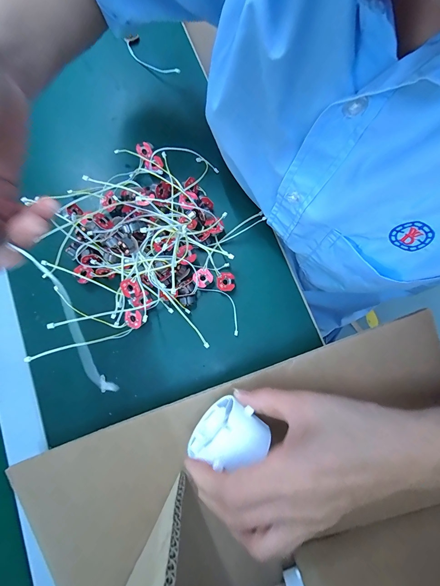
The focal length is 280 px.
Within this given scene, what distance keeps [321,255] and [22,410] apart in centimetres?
33.3

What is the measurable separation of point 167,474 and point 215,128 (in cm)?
28.8

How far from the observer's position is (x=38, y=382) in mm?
291

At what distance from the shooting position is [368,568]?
0.634 feet

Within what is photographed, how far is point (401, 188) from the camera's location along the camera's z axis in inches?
6.34

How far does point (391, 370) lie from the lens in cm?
23.0

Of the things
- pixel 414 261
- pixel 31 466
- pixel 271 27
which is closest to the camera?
pixel 271 27

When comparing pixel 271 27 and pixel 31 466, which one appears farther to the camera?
pixel 31 466

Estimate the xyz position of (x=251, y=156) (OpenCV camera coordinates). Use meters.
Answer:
(0.025, -0.110, 0.226)

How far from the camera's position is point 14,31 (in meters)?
0.167

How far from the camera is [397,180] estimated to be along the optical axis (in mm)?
159

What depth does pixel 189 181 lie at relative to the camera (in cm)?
31.4

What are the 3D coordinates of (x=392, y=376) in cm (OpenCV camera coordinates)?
(14.2, 6.9, 23.0)

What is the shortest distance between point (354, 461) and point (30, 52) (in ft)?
1.025

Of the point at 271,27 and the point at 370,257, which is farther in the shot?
the point at 370,257

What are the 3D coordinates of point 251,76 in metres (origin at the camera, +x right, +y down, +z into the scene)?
(0.019, -0.135, 0.175)

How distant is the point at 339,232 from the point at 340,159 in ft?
0.179

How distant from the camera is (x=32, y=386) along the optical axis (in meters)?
0.290

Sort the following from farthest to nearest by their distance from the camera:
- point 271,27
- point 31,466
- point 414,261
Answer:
point 31,466 > point 414,261 > point 271,27

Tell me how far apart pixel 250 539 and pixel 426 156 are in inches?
8.98

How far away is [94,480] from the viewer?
227 mm

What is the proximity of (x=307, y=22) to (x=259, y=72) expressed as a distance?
0.035 meters

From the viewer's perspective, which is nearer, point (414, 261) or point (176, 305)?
point (414, 261)
